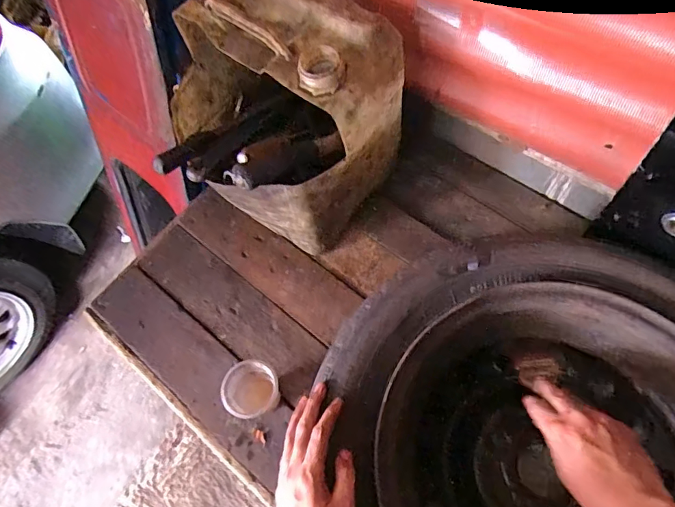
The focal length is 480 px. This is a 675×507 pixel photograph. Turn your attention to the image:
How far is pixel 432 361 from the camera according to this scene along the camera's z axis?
546mm

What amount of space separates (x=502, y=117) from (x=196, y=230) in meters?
0.53

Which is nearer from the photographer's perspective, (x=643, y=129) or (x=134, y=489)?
(x=643, y=129)

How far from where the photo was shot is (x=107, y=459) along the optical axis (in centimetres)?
134.1

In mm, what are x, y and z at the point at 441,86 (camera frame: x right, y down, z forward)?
(149, -239, 684)

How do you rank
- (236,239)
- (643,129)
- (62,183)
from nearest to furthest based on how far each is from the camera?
(643,129), (236,239), (62,183)

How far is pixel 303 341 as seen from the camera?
72.5 cm

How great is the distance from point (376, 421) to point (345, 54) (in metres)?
0.42

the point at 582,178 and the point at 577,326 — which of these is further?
the point at 582,178

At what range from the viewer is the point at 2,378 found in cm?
150.4

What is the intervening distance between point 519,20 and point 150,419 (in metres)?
1.33

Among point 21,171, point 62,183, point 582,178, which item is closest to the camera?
point 582,178

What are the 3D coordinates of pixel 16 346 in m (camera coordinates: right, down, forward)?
(-0.957, 0.276, 1.470)

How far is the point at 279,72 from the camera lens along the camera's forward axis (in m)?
0.60

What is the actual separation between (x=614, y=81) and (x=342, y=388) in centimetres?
46.0

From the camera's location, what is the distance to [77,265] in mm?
1550

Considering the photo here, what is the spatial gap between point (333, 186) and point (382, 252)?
0.18 metres

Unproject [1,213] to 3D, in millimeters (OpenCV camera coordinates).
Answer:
(-848, -101, 1236)

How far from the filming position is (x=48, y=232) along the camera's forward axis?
55.19 inches

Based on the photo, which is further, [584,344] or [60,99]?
[60,99]

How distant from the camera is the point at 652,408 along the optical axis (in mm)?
567

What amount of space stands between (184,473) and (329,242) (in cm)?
85.6

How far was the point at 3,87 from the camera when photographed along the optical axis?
1.08 metres
